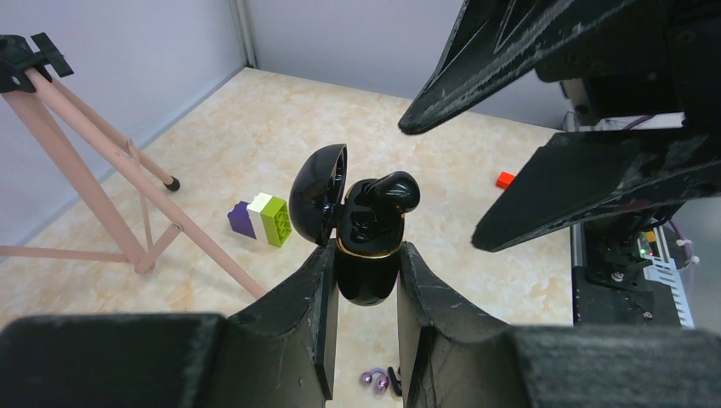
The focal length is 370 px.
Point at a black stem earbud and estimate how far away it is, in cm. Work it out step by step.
Position in the image: (391, 191)
Edge pixels: (364, 192), (419, 192)
Size in the image = 419 − 364 = 55 px
True size ≈ 2.0 cm
Distance = focal length × true size ÷ size in the image = 370 × 2.0 ÷ 55 = 13.5 cm
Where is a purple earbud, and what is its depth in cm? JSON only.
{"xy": [366, 377], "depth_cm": 38.1}
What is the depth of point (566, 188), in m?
0.145
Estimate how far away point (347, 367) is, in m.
0.392
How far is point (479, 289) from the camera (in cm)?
46.1
